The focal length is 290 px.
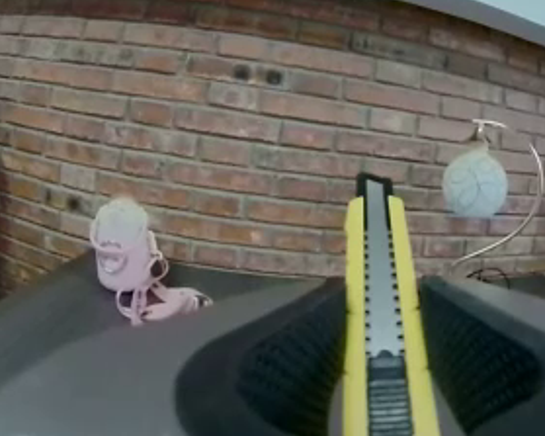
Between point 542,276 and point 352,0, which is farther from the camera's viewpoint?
point 542,276

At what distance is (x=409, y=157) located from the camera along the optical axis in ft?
1.999

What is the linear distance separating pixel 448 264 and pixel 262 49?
687mm

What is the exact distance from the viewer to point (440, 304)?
0.092 meters

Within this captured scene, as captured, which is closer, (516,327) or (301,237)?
(516,327)

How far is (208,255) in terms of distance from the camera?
71.7 cm

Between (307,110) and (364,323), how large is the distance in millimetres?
570

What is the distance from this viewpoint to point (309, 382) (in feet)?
0.319

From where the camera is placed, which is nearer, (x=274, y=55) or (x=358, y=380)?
(x=358, y=380)

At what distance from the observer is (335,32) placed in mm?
559

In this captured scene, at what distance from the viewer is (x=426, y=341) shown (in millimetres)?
103

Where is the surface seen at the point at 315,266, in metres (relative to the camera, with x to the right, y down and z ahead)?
(0.094, 0.114, 0.696)

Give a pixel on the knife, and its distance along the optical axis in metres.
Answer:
(383, 368), 0.105 metres

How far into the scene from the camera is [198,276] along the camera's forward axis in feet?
2.224

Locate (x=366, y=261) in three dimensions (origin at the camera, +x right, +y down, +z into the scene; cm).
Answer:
(3.8, 1.9, 12.2)

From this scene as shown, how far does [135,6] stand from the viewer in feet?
1.974

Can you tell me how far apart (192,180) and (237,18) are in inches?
14.61

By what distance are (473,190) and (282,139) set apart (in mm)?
409
